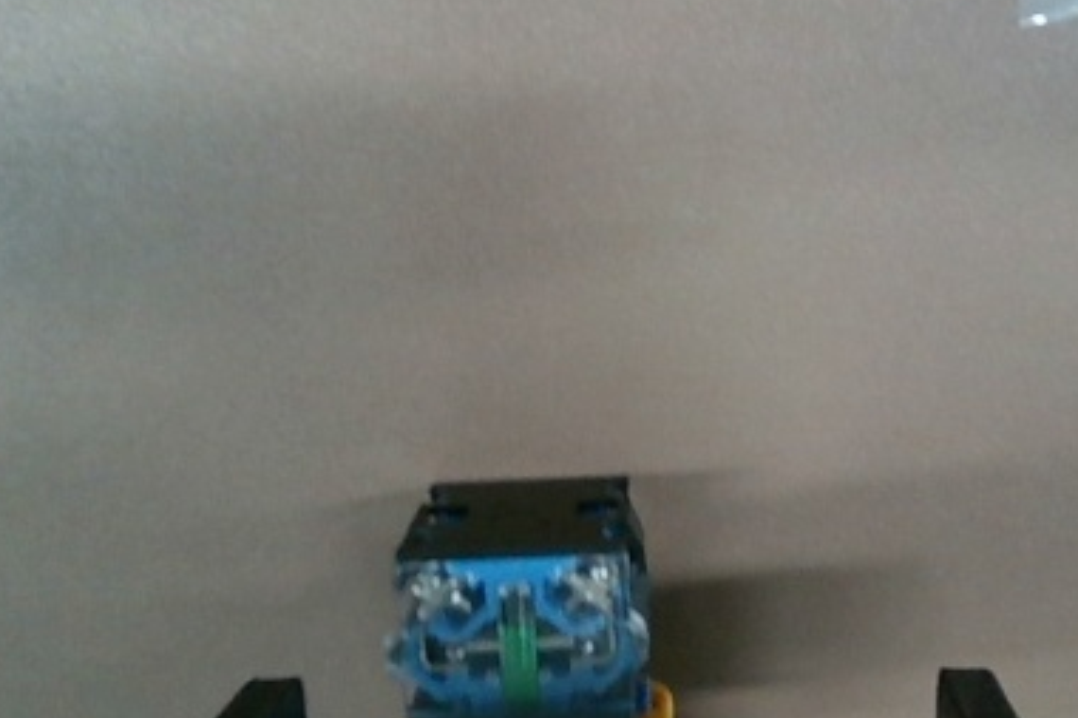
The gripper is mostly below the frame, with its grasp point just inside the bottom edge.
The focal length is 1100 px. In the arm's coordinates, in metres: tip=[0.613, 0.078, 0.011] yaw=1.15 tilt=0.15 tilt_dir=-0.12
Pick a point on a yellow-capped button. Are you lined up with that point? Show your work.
Yellow-capped button: pixel (517, 656)
Where the gripper would land: (626, 700)
Error right in the picture ~ -0.015 m
Error up in the picture ~ 0.011 m
Picture right, in the arm's axes = (cos(yaw), sin(yaw)) = (cos(1.15), sin(1.15)) = (0.408, 0.913)
Picture up, in the arm's axes = (-sin(yaw), cos(yaw)) = (-0.913, 0.408)
Move = error right * picture right + error up * picture up = -0.015 * (0.408, 0.913) + 0.011 * (-0.913, 0.408) = (-0.016, -0.009) m
New position = tip + move = (0.613, 0.078) + (-0.016, -0.009) = (0.597, 0.069) m
Distance to move = sqrt((-0.016)**2 + (-0.009)**2) = 0.018 m
Lined up (within 0.02 m)? 0.018 < 0.02, so yes
